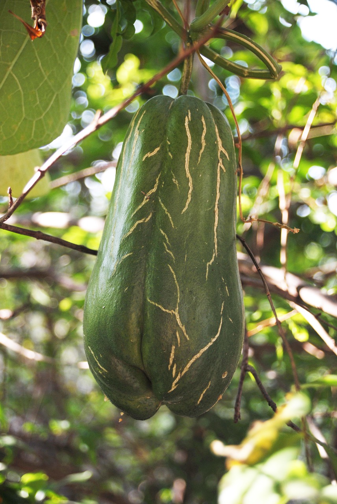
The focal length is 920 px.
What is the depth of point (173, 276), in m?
0.34
